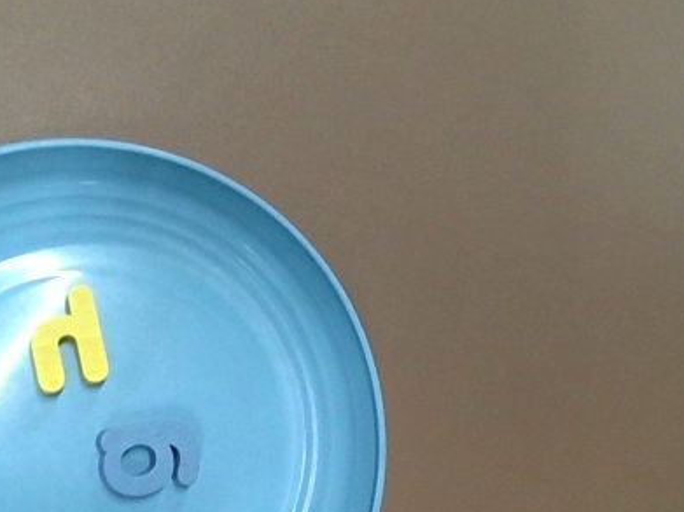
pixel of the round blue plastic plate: (x=307, y=332)
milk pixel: Not in the image.
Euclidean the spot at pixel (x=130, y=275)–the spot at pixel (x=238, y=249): 0.041 m.
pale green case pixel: Pale green case not found.
